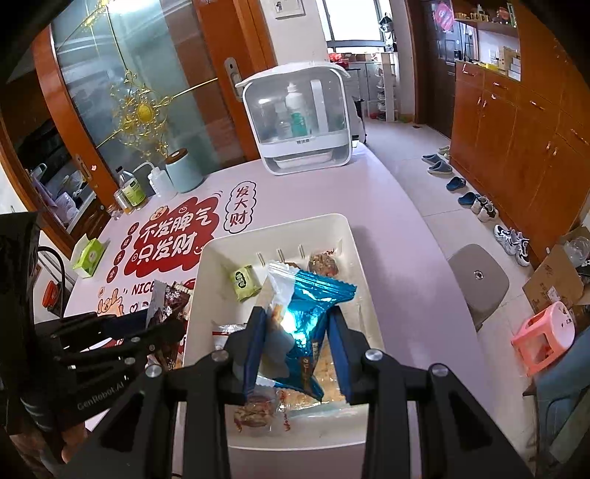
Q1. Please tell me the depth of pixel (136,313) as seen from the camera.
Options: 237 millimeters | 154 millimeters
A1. 154 millimeters

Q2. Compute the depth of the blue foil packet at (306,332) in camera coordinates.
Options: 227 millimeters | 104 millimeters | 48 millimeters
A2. 104 millimeters

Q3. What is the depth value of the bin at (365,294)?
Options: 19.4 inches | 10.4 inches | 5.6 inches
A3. 10.4 inches

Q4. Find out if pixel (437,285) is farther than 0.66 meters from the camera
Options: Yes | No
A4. No

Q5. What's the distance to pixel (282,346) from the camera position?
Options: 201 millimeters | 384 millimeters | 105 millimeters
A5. 105 millimeters

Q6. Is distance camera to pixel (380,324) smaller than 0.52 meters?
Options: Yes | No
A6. Yes

